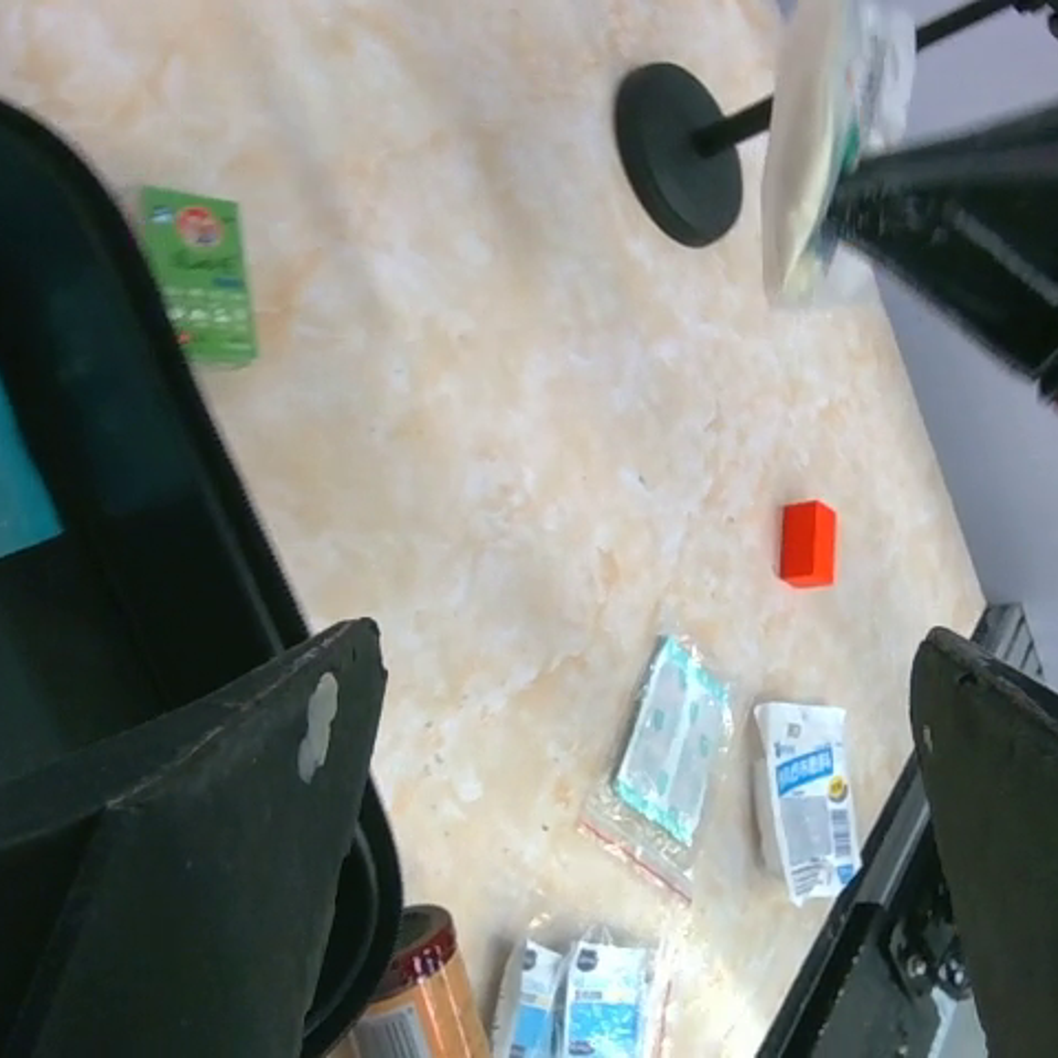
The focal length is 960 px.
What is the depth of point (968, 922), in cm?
12.1
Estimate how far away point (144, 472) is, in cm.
25.9
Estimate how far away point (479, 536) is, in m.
0.424
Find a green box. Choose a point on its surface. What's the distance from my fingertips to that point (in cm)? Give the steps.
Where the fingertips would meet: pixel (637, 653), depth ≈ 14.9 cm
Green box: pixel (190, 232), depth ≈ 32.1 cm
Forward = object depth − fingertip depth = 32.1 − 14.9 = 17.2 cm
Right of the fingertips ≈ -15.1 cm
Down from the fingertips ≈ -12.0 cm
Total distance = √(forward² + right² + down²) = √(17.2² + (-15.1)² + (-12.0)²) = 25.8 cm
